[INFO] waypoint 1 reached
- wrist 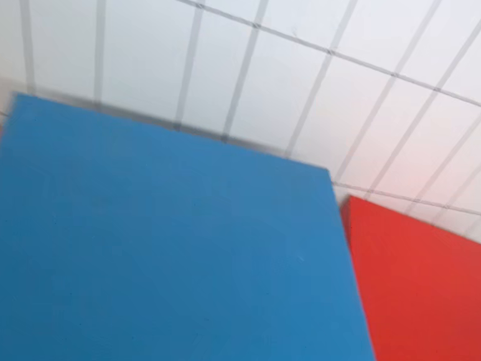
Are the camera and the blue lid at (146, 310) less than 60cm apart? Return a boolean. True
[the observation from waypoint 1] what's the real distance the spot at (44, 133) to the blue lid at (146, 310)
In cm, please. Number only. 16
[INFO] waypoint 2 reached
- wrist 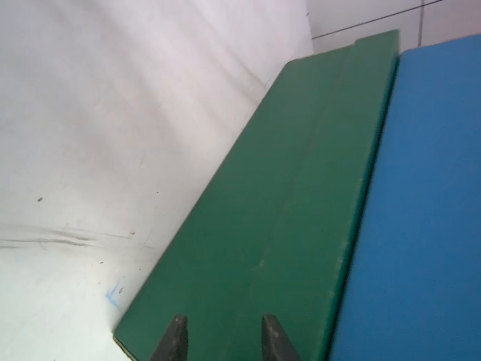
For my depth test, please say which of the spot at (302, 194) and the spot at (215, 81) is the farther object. spot at (215, 81)
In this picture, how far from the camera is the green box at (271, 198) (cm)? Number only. 17
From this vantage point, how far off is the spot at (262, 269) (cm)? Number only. 13
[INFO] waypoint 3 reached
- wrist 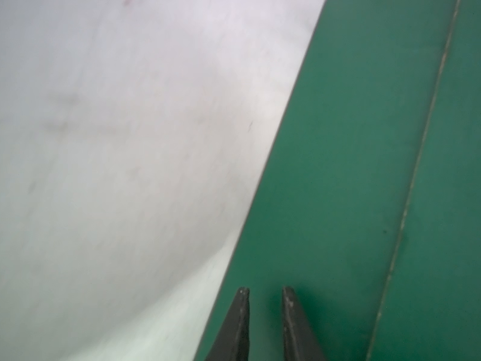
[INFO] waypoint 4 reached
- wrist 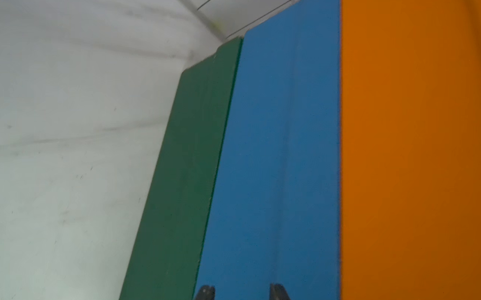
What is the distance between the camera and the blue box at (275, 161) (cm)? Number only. 21
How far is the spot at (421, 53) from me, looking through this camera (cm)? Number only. 17
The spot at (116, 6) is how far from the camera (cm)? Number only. 32
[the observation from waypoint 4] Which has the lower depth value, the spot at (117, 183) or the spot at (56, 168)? spot at (56, 168)
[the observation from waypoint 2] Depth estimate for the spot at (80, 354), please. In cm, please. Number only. 12
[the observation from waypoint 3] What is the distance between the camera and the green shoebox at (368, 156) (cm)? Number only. 8
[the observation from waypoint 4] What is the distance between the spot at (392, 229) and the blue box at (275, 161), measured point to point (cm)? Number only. 9
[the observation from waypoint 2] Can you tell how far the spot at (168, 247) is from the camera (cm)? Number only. 17
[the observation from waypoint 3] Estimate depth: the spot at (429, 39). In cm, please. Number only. 8
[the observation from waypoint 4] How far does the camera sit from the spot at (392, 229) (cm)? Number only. 14
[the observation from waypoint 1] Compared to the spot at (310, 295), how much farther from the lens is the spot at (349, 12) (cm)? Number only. 12
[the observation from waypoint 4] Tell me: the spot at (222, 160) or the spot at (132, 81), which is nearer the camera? spot at (222, 160)
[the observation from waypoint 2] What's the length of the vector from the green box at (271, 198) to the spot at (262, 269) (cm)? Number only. 5
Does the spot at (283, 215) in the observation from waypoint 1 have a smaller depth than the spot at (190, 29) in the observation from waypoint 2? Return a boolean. False
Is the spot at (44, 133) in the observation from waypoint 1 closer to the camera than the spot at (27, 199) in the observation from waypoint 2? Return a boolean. False
